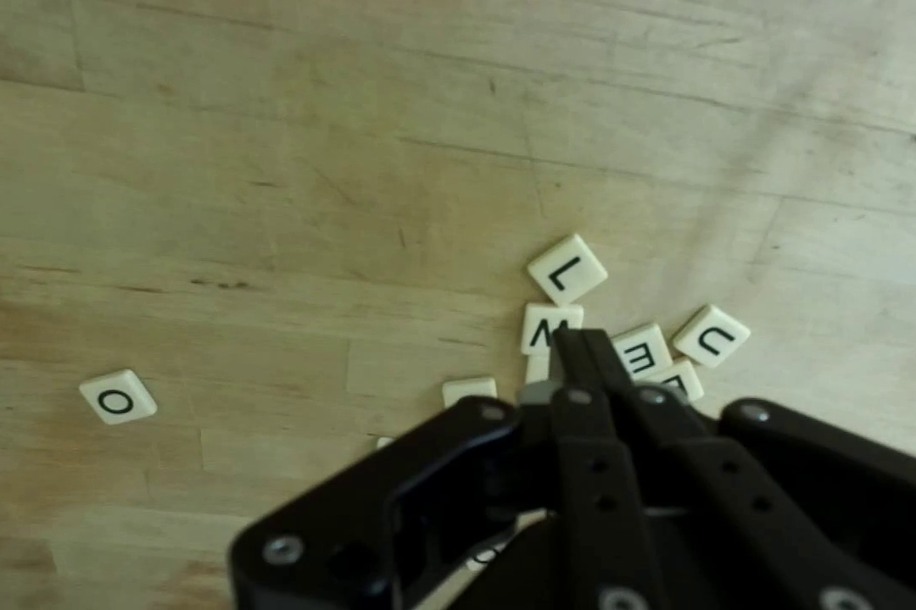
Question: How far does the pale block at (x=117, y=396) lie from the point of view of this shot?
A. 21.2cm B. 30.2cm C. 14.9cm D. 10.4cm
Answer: A.

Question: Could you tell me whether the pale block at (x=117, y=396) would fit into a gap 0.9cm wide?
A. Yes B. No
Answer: B.

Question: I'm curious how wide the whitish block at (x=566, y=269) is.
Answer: 1.9cm

